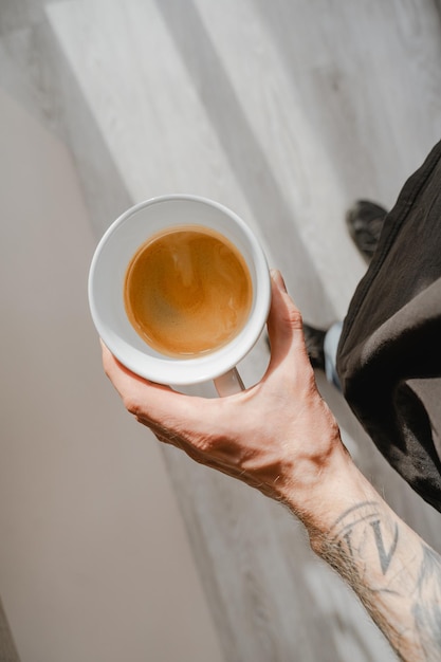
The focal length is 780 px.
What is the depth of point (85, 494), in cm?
53.9
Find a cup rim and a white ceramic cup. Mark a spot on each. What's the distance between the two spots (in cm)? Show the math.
Cup rim: pixel (168, 363), depth ≈ 35.7 cm
White ceramic cup: pixel (114, 279), depth ≈ 35.9 cm
Difference across the image ≈ 4.6 cm
Depth difference = 35.9 - 35.7 = 0.2 cm
Straight-line distance = √(difference across the image² + depth difference²) = √(4.6² + 0.2²) = 4.6 cm
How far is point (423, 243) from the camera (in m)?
0.363
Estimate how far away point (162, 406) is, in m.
0.354
